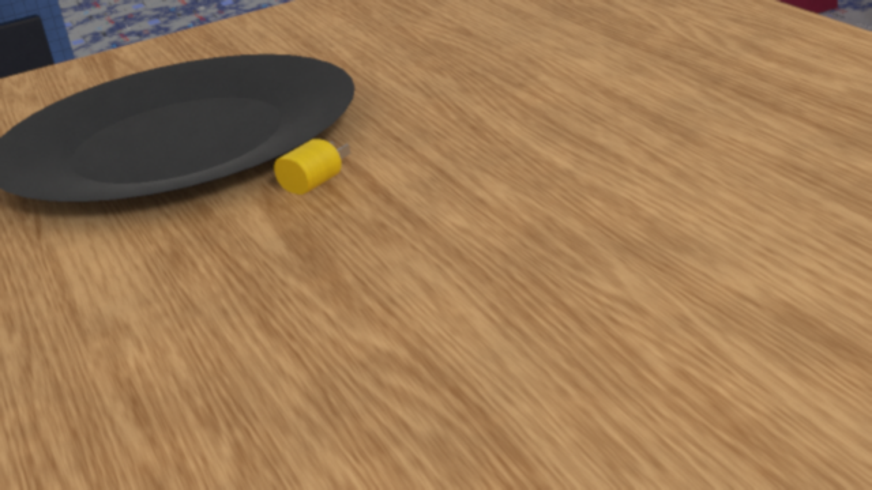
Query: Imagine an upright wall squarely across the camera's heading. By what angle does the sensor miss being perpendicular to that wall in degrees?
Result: roughly 63°
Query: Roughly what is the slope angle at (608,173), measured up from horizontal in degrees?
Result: roughly 0°
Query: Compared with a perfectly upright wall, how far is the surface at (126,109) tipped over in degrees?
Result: roughly 73°
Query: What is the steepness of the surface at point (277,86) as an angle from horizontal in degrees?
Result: roughly 17°
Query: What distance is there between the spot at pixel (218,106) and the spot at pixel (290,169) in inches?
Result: roughly 7.0 inches
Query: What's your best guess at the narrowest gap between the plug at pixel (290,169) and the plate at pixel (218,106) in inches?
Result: roughly 0.2 inches
